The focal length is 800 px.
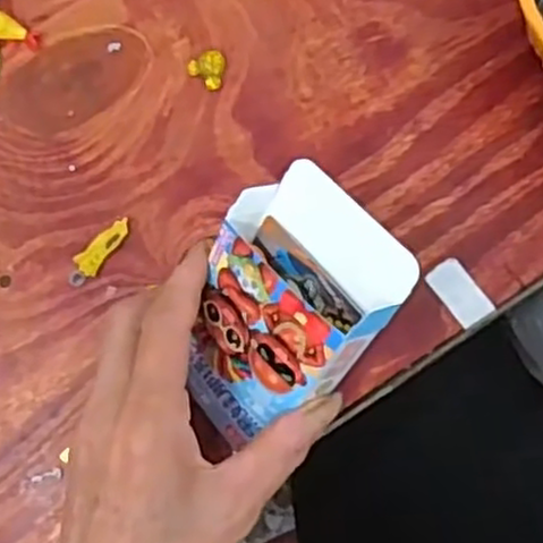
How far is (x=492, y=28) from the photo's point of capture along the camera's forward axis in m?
0.393

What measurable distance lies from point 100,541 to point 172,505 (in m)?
0.029

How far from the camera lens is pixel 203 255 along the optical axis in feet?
1.047

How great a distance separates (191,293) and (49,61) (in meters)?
0.166

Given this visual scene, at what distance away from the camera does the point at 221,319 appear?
0.324 meters

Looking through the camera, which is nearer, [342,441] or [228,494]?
[228,494]

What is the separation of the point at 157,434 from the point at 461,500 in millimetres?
295

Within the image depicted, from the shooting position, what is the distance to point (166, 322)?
0.294 metres

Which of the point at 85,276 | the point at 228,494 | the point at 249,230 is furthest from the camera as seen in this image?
the point at 85,276

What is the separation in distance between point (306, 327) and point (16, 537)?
0.191m

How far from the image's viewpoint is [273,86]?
392 millimetres

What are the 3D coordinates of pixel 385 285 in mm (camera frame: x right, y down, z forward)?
(40, 5, 291)

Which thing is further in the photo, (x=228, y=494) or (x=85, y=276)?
(x=85, y=276)

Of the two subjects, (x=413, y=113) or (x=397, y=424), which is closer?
(x=413, y=113)

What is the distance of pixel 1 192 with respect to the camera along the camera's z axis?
389mm

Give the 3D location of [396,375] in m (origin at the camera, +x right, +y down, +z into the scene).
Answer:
(0.057, 0.049, 0.378)

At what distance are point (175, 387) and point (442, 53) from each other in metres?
0.214

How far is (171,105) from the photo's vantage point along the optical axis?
0.392m

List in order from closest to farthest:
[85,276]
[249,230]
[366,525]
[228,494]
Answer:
[228,494]
[249,230]
[85,276]
[366,525]

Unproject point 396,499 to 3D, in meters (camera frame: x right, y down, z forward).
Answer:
(0.080, 0.148, 0.523)

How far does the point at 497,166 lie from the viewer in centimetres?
38.8

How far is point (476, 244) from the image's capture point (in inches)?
15.12

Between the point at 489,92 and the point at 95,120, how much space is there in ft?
0.620
